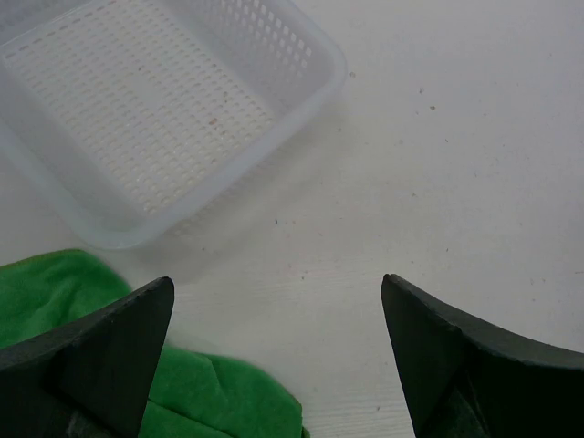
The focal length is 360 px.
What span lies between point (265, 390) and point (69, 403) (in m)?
0.251

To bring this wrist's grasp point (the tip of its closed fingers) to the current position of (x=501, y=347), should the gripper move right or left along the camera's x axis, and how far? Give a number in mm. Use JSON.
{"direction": "right", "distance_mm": 52}

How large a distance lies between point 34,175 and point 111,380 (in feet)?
0.718

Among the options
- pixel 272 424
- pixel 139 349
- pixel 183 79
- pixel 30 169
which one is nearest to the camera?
pixel 139 349

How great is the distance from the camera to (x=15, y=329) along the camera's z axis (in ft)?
0.966

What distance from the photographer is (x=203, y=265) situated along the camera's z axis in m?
0.344

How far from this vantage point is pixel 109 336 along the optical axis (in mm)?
95

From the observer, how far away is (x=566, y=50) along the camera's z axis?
19.86 inches

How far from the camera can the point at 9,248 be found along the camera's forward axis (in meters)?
0.325

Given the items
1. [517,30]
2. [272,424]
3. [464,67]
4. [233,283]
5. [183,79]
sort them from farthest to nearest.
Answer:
[517,30] > [464,67] > [183,79] > [233,283] > [272,424]

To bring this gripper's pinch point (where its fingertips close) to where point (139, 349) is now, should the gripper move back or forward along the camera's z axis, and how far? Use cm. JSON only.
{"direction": "back", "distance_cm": 3.5}

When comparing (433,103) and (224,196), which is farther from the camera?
(433,103)

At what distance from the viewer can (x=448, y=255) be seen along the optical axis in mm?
383

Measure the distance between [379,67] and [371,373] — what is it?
358mm

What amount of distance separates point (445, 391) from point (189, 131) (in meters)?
0.361

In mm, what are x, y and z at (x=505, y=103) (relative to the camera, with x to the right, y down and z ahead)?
(272, -155, 460)

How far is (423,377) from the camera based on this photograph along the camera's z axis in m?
0.104

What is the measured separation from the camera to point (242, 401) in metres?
0.303

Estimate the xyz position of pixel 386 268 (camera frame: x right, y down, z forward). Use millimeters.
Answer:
(92, 48, 369)

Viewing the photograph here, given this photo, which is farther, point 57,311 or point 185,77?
point 185,77

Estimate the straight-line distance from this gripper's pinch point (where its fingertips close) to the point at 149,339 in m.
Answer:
0.053

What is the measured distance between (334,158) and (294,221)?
89 millimetres

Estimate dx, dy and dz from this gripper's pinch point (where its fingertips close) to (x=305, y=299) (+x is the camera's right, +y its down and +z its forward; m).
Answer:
(0.015, 0.052, 0.200)

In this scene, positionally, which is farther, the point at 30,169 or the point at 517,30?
the point at 517,30

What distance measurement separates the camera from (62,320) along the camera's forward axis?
30.3 centimetres

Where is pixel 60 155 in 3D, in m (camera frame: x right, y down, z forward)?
(-0.240, -0.067, 0.355)

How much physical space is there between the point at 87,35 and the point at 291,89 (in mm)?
246
